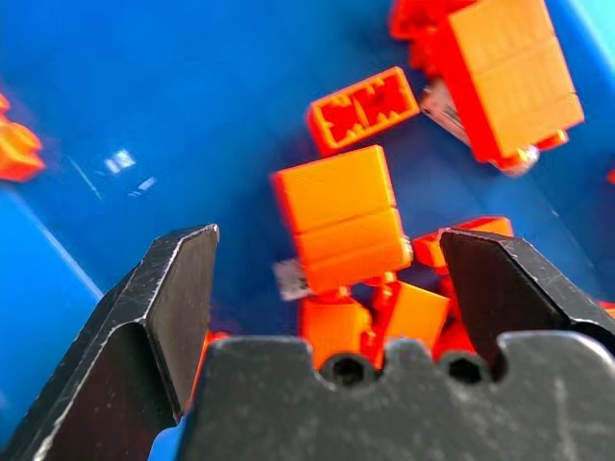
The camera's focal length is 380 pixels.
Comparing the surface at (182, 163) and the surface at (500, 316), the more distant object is the surface at (182, 163).
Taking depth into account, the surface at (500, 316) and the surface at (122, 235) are 0.115 metres apart.
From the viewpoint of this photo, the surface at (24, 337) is 0.117 metres away.
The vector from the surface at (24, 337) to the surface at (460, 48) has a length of 0.160 metres.
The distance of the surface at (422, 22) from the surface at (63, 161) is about 0.132 metres.
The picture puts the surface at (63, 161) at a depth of 0.127 metres.
